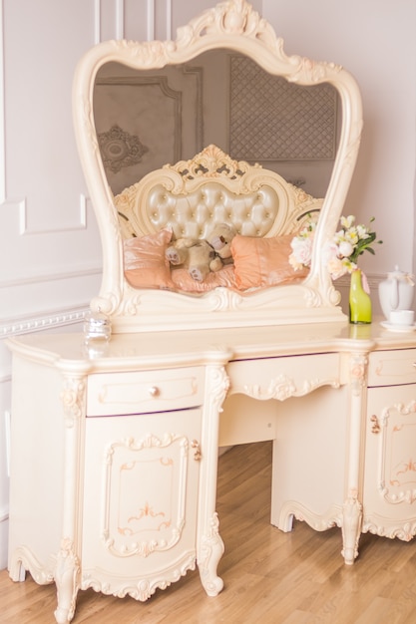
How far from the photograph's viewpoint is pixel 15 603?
280cm

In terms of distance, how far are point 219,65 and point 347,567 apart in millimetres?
1764

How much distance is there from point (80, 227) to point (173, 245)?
36 cm

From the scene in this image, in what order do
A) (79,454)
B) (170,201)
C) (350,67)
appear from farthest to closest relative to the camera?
(350,67), (170,201), (79,454)

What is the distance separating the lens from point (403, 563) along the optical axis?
321 centimetres

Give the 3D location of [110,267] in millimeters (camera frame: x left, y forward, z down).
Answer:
(317, 3020, -144)

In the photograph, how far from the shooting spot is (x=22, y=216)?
120 inches

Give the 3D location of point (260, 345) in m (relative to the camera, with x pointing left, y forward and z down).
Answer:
(-0.17, 2.91, 0.10)

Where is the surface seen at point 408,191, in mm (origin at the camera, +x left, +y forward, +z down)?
(-891, 4137, -534)

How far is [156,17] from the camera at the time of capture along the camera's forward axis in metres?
3.49

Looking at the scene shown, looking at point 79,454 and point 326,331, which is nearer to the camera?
point 79,454

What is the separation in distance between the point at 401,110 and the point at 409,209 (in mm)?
441

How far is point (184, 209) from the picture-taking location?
318 centimetres

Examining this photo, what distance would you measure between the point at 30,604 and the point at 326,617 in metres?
0.89

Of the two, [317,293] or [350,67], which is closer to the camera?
[317,293]

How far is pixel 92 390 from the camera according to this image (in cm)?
264

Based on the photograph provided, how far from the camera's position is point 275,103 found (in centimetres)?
333

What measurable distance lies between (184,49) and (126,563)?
5.39ft

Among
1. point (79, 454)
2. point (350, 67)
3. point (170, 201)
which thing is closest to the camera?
point (79, 454)

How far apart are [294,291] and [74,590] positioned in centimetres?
132

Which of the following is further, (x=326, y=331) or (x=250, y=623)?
(x=326, y=331)

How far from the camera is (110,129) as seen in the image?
298 cm

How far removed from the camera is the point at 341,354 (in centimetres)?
314
